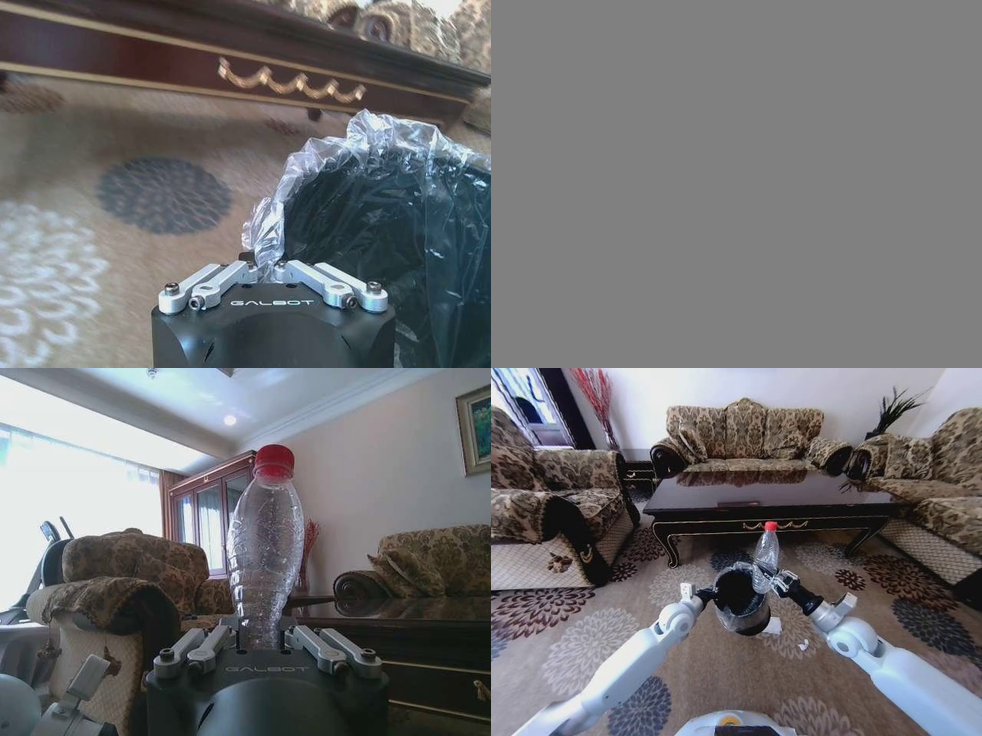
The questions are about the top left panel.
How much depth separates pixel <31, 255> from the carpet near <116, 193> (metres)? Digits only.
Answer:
0.218
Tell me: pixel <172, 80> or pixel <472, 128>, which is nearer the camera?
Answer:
pixel <172, 80>
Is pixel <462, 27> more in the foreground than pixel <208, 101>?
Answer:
no
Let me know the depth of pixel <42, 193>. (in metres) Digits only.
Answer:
0.717
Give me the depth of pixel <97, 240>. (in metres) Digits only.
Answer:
0.646
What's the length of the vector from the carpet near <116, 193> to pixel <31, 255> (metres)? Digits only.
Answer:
0.258
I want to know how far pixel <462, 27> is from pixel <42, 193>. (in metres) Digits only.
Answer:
2.596
